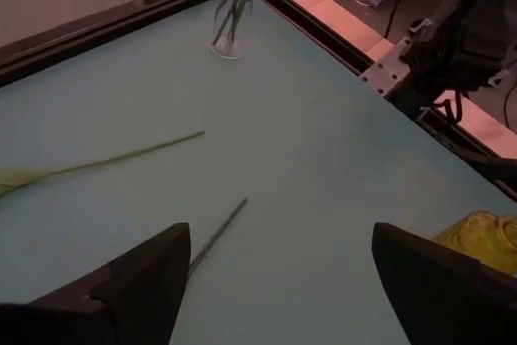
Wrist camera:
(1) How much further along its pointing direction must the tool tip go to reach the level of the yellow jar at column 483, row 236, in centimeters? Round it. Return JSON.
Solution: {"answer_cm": 20}
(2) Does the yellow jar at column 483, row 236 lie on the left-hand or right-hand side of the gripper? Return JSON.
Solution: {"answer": "right"}
